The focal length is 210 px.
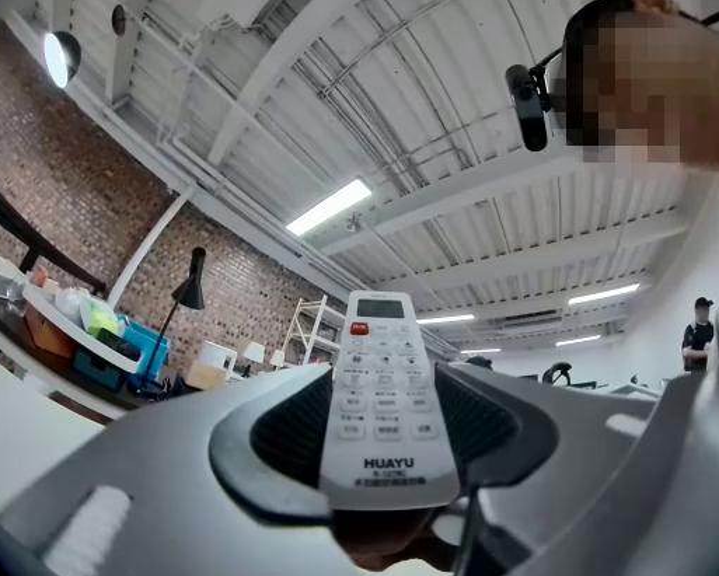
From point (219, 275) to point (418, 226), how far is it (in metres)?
2.668

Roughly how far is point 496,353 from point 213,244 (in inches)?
249.81

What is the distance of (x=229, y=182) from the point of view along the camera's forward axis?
214.9cm

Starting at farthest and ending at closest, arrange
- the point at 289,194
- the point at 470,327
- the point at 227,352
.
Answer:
the point at 470,327
the point at 289,194
the point at 227,352

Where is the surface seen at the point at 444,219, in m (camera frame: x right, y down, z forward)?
(1.058, -0.842, 2.405)

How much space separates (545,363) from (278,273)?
5998 mm

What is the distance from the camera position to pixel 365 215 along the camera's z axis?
102.01 inches

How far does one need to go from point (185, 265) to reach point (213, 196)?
101.0 cm

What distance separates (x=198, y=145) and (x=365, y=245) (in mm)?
2769

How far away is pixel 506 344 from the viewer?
4707mm

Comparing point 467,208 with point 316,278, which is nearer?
point 467,208

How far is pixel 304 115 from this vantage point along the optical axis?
1637mm

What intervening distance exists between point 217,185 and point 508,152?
321.3cm

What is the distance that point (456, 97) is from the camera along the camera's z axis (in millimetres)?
1202

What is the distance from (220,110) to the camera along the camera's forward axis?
1.598 meters

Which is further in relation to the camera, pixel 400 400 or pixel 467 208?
pixel 467 208

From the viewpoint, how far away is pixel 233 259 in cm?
264.7

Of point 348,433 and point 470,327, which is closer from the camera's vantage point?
point 348,433

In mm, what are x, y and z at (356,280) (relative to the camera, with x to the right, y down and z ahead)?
(-48, -116, 3577)

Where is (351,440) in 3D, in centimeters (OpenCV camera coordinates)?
(-0.4, 6.0, 7.5)

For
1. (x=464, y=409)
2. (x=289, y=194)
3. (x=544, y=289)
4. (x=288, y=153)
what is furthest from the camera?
(x=544, y=289)

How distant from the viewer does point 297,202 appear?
2732 millimetres

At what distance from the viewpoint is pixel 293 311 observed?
10.621 ft
